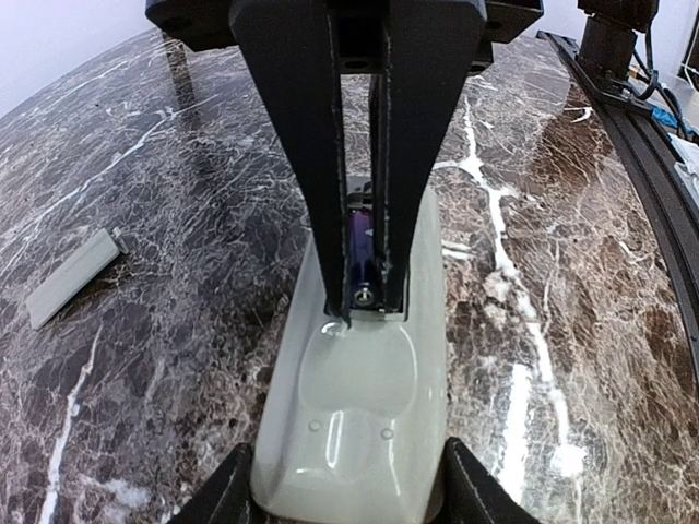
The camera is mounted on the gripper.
The remaining forward travel before the fingers are even with the blue-purple battery at [365, 281] is 3.0 centimetres.
The alignment correction needed for the blue-purple battery at [365, 281] in the gripper frame is 0.4 centimetres to the right and 4.0 centimetres up.
